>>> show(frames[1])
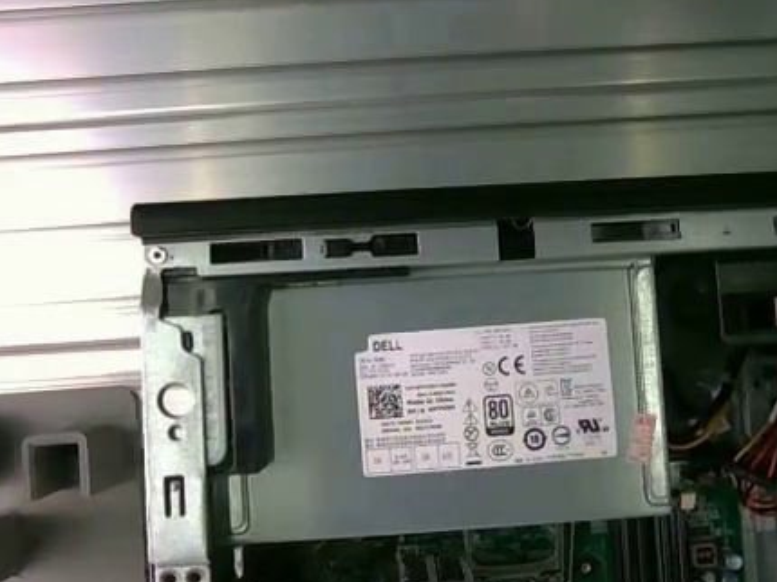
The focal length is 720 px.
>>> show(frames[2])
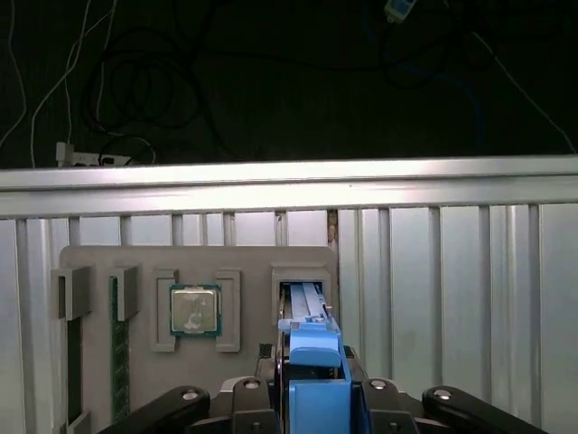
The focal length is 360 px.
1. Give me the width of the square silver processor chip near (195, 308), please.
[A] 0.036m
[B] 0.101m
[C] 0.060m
[A] 0.036m
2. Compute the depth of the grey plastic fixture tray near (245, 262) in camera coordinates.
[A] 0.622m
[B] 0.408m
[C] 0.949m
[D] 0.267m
[D] 0.267m
